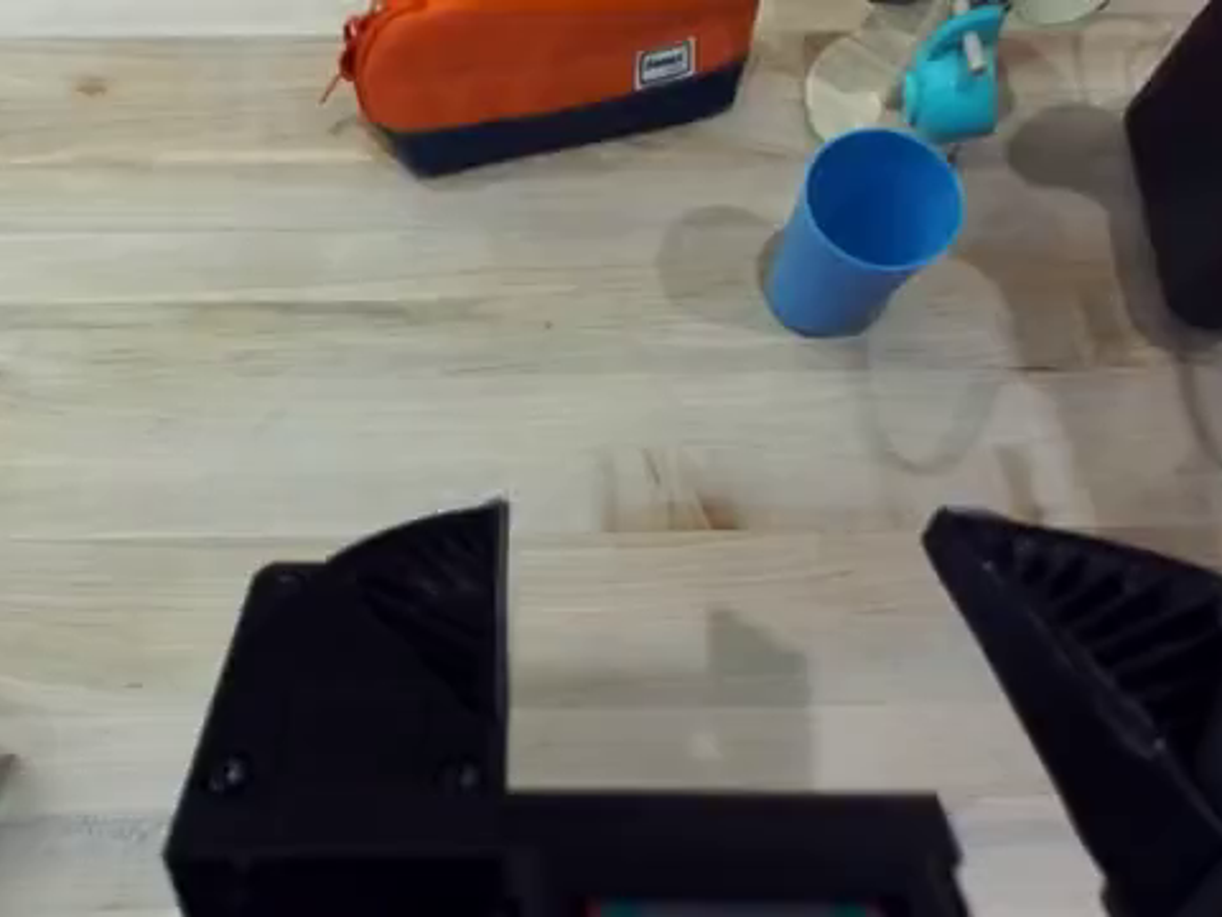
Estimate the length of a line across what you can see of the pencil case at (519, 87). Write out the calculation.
Real span ≈ 22.6 cm
Edges: (355, 87), (737, 87)
Apparent span = 737 − 355 = 382 px
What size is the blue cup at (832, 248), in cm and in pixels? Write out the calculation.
Real span ≈ 11.4 cm
Edges: (771, 310), (933, 148)
Apparent span = √((933 − 771)² + (310 − 148)²) = 229 px
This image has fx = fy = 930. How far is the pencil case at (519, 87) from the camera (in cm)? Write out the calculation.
Depth = focal length × real span ÷ apparent span = 930 × 22.6 ÷ 382 = 55.0 cm
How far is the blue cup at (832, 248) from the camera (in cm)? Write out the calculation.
Depth = focal length × real span ÷ apparent span = 930 × 11.4 ÷ 229 = 46.3 cm
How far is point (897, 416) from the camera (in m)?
0.517
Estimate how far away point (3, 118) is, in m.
0.576
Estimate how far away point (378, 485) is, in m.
0.507
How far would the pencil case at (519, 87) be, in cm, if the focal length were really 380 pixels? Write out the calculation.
Depth = focal length × real span ÷ apparent span = 380 × 22.6 ÷ 382 = 22.5 cm
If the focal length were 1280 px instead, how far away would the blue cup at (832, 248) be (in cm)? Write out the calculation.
Depth = focal length × real span ÷ apparent span = 1280 × 11.4 ÷ 229 = 63.7 cm
